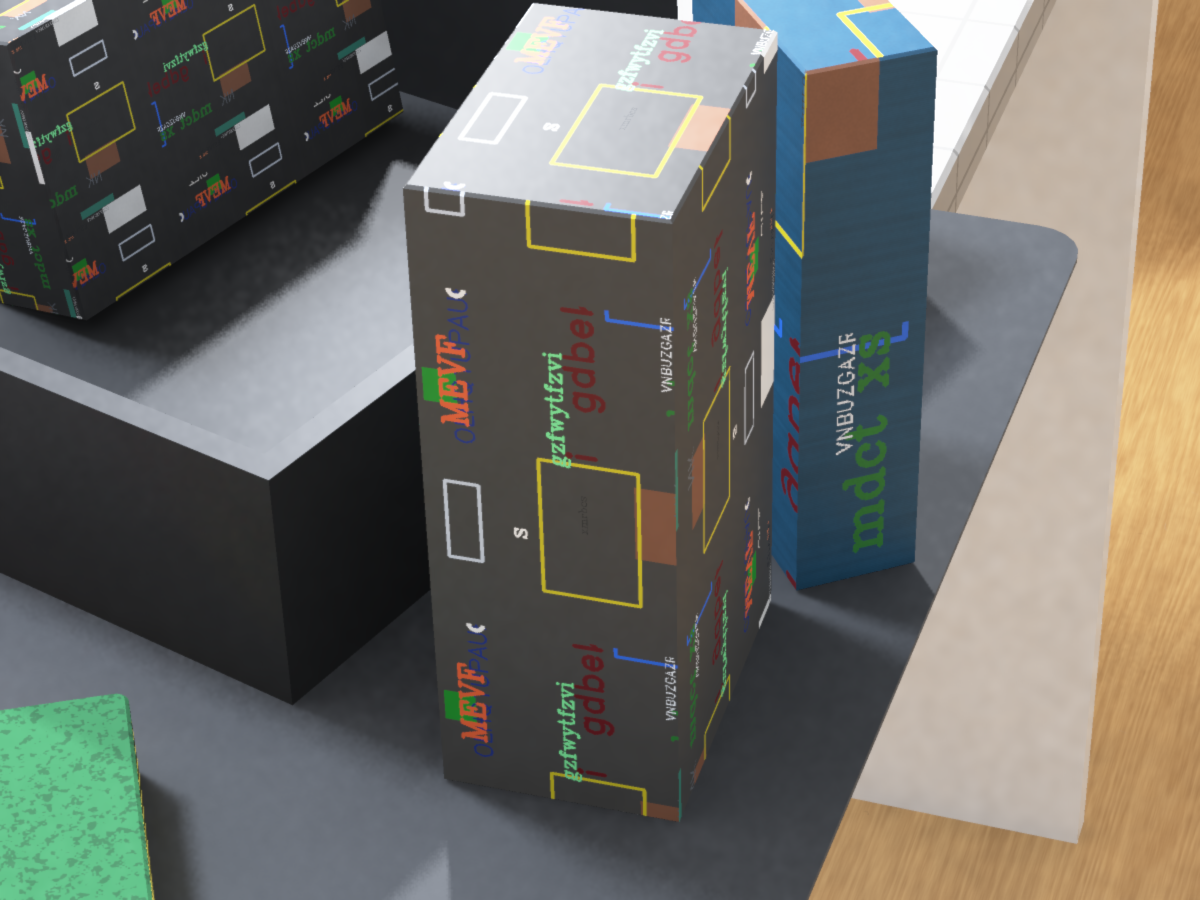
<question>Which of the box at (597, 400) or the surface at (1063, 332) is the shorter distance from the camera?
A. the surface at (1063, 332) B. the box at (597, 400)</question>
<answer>B.</answer>
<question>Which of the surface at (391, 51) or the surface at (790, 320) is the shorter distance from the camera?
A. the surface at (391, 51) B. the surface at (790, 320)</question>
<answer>B.</answer>
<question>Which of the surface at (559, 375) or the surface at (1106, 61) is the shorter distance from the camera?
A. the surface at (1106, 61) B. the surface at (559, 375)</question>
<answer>B.</answer>
